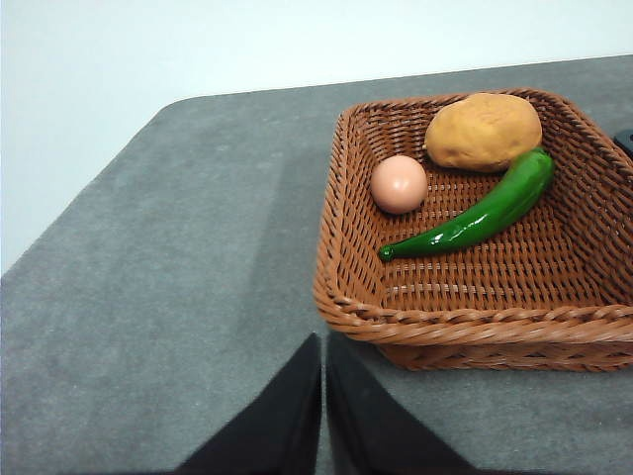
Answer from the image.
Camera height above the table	20.7 cm.
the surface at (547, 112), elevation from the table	5.6 cm.
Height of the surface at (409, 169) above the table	5.1 cm.
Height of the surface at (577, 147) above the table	5.2 cm.
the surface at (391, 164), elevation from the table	5.4 cm.
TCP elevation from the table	11.3 cm.
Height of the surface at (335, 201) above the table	6.3 cm.
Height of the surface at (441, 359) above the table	1.8 cm.
